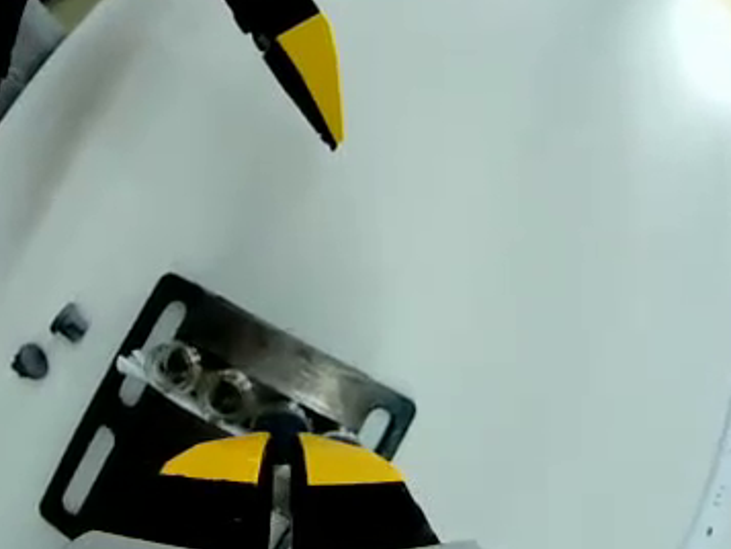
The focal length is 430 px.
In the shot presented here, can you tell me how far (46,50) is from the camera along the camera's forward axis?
20.9 cm

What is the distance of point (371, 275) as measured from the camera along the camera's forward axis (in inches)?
8.54

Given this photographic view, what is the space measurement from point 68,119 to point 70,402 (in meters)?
0.165

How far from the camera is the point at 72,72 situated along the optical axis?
0.681ft

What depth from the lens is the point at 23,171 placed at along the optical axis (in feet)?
0.624

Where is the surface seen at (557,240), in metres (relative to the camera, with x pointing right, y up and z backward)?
(0.116, 0.017, -0.243)

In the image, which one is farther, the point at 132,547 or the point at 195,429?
the point at 195,429

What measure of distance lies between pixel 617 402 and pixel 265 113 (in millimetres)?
273

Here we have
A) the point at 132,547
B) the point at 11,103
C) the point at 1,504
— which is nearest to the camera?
the point at 132,547

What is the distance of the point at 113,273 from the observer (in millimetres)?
192

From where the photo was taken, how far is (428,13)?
265 millimetres

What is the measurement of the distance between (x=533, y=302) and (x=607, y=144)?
138mm

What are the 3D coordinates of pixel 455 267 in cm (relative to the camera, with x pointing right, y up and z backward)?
(4.8, 0.3, -22.7)

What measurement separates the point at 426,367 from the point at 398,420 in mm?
30

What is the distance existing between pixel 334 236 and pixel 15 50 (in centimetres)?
25.2

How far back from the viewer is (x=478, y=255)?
0.231 meters

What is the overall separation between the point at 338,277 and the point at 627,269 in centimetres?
19.1

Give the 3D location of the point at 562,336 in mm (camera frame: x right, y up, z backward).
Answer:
(114, -37, -231)

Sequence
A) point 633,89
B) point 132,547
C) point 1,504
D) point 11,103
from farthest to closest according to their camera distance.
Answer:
point 633,89
point 11,103
point 1,504
point 132,547

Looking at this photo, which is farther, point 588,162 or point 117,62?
point 588,162

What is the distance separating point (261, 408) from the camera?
0.149 m

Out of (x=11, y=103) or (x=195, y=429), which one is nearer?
(x=195, y=429)

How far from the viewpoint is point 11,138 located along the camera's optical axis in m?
0.191
